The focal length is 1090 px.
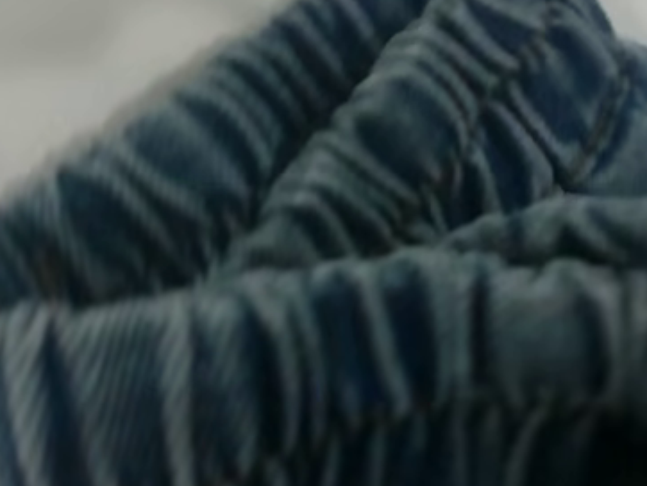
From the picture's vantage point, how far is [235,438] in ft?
0.384

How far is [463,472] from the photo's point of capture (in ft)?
0.391

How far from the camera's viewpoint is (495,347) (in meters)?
0.118

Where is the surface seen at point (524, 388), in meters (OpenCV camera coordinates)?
(0.022, 0.016, 0.117)

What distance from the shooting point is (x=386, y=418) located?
119 mm

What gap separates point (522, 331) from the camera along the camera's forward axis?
0.118 m

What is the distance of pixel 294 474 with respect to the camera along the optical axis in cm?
11.9

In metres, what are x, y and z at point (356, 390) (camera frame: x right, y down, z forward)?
(0.004, 0.016, 0.119)

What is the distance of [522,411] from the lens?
0.385ft

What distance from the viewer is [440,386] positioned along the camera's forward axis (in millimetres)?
119

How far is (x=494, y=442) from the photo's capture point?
11.8 cm

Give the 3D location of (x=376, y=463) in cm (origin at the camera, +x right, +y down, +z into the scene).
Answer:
(0.6, 2.4, 12.0)
